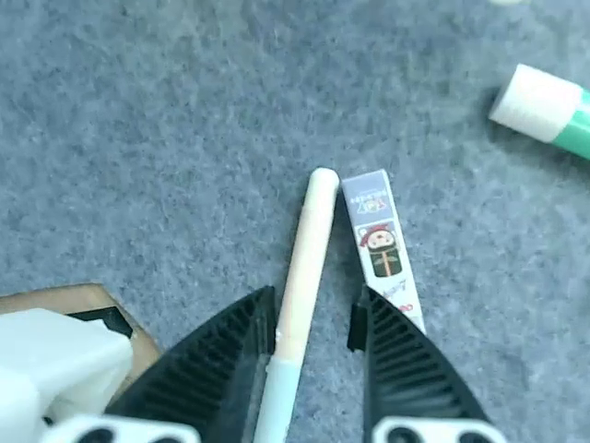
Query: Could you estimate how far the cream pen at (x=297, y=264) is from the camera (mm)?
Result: About 157 millimetres.
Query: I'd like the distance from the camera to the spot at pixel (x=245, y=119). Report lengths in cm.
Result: About 17.3 centimetres.
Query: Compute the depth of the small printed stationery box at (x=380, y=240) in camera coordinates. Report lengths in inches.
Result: About 5.7 inches.
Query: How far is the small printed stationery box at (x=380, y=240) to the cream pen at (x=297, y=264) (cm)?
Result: About 3.3 centimetres.
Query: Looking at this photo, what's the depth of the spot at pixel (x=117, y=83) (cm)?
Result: About 18.4 centimetres.
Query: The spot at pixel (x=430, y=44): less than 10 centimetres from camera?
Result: No.
